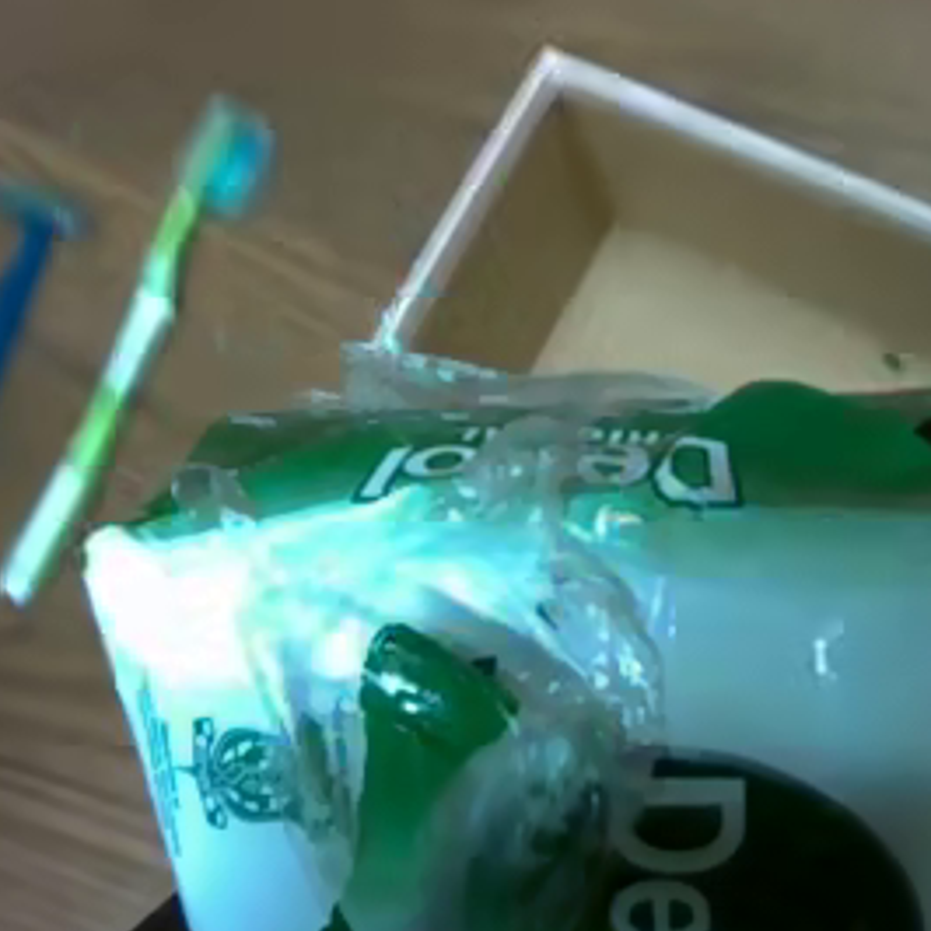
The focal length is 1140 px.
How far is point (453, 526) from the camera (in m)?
0.06
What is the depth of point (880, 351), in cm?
36.3
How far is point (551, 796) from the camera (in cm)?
6.0
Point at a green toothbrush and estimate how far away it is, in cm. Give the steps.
Position in the image: (225, 152)
Edge pixels: (24, 603), (247, 113)
Size in pixels = √((247 - 24)² + (603 - 113)²) = 538 px
Actual size ≈ 19.5 cm
Distance from the camera = focal length · actual size / size in pixels = 1140 · 19.5 / 538 = 41.3 cm
